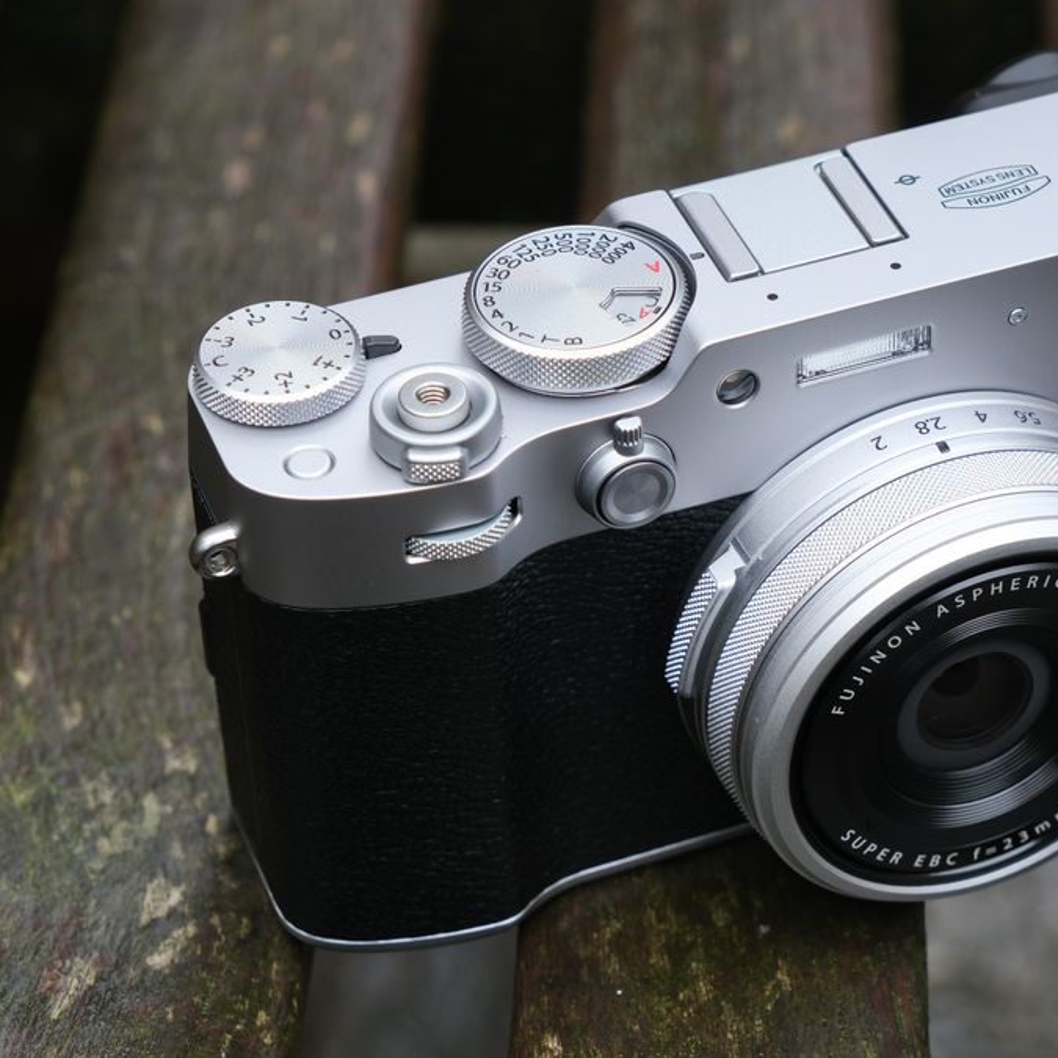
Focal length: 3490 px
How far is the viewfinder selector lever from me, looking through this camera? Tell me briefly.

Looks like 36.4 centimeters.

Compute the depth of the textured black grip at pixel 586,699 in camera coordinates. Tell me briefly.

It's roughly 39.1 centimeters from the lens.

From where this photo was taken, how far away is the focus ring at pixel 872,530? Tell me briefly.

The focus ring at pixel 872,530 sits about 37.2 centimeters away.

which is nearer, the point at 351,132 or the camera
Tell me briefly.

It's the camera.

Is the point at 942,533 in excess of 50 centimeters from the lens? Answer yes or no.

no

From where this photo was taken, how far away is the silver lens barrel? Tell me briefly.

Roughly 36.9 centimeters from the viewpoint.

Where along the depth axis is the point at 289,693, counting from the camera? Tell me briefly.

Close to 37.2 centimeters.

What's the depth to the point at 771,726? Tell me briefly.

37.5 centimeters, roughly.

